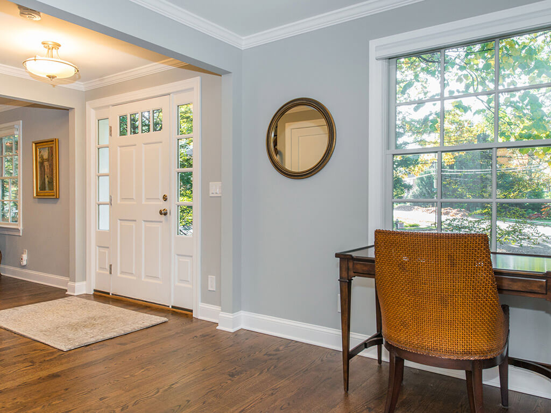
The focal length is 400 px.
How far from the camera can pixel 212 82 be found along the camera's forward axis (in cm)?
351

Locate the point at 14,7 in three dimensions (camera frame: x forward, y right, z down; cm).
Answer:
(265, -175, -134)

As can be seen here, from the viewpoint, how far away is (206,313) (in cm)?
353

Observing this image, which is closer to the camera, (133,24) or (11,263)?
(133,24)

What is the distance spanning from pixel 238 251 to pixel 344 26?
1.92 m

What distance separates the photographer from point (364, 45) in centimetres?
272

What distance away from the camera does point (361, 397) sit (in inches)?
84.7

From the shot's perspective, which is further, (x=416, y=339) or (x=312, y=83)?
(x=312, y=83)

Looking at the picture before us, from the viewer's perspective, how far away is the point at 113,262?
4359 millimetres

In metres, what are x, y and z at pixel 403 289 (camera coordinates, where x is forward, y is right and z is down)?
(1.74, 0.57, 0.36)

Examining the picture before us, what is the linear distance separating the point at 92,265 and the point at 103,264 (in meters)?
0.18

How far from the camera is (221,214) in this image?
3.34 m

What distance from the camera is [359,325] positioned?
2.77 m

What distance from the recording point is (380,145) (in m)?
2.67

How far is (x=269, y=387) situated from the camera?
226cm

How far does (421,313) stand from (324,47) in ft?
6.74

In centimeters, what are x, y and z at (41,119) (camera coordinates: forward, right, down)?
(506, -300, -111)

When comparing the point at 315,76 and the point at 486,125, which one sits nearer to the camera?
the point at 486,125

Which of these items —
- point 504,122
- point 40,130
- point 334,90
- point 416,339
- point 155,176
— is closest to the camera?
point 416,339

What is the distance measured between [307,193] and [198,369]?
1438 millimetres

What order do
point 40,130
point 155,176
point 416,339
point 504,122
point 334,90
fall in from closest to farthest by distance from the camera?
1. point 416,339
2. point 504,122
3. point 334,90
4. point 155,176
5. point 40,130

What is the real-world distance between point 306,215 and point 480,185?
3.93ft

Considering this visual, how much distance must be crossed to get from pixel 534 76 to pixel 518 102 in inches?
6.1
